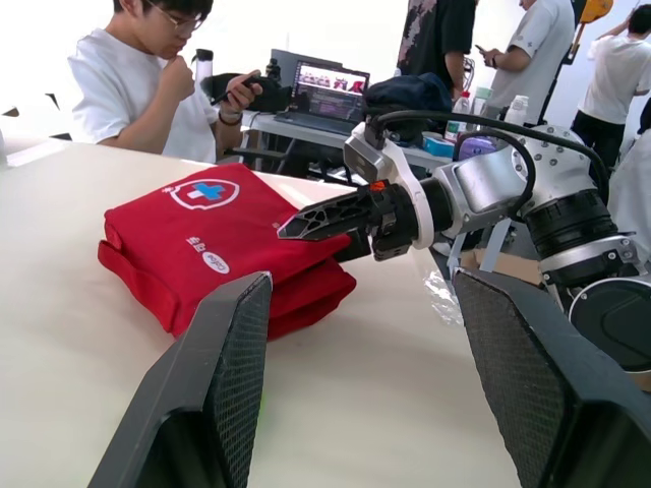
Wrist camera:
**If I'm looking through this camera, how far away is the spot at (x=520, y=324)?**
Roughly 0.071 m

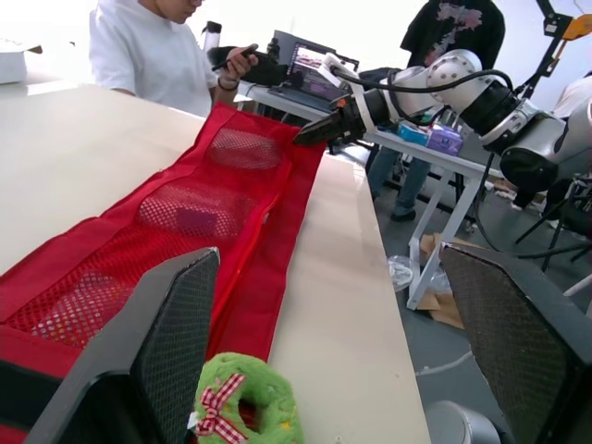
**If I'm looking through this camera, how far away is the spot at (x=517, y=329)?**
Roughly 0.069 m

